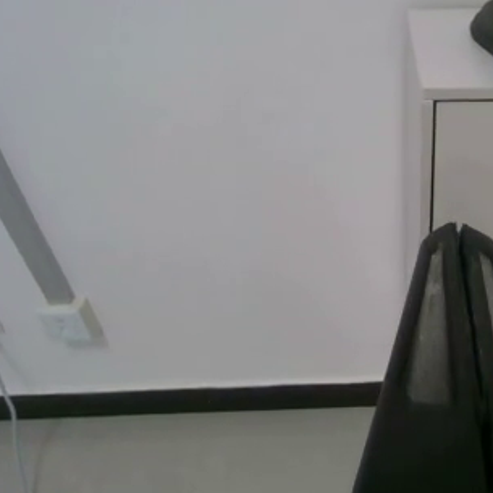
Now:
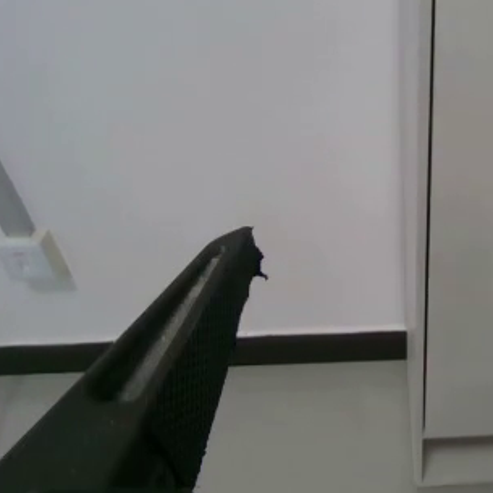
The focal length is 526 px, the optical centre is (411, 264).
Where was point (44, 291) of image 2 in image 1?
[80, 348]
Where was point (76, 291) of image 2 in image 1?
[109, 348]
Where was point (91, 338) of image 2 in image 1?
[122, 387]
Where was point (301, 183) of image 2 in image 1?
[313, 259]
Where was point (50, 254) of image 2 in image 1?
[87, 318]
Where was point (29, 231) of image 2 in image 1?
[69, 299]
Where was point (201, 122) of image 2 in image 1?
[225, 210]
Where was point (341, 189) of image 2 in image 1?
[349, 264]
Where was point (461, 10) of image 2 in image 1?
[456, 188]
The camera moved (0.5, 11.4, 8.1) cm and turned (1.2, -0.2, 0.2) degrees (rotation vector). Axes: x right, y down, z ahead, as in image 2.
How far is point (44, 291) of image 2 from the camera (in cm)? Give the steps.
Match in image 1: (80, 348)
Lens distortion: small
Corrected for the turn = (80, 348) rotated by (-1.2, 0.2, -0.2) degrees = (82, 360)
Shift in y = 360 - 291 = 69 px
Pixels from centre = 360 - 264 = 96 px
Depth = (focal length * move down - pixels from centre * move ahead) / shift = (526 * 11.4 - 96 * 8.1) / 69 = (5996.4 - 777.6) / 69 = 5218.8 / 69 = 75.6 cm
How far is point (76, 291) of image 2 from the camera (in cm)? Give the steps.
Match in image 1: (109, 348)
Lens distortion: small
Corrected for the turn = (109, 348) rotated by (-1.2, 0.2, -0.2) degrees = (111, 360)
Shift in y = 360 - 291 = 69 px
Pixels from centre = 360 - 264 = 96 px
Depth = (focal length * move down - pixels from centre * move ahead) / shift = (526 * 11.4 - 96 * 8.1) / 69 = (5996.4 - 777.6) / 69 = 5218.8 / 69 = 75.6 cm
